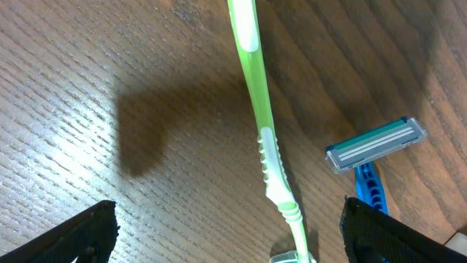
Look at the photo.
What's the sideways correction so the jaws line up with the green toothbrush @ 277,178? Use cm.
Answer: 2.6 cm to the right
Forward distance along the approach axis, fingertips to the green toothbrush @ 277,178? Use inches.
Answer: roughly 1.0 in
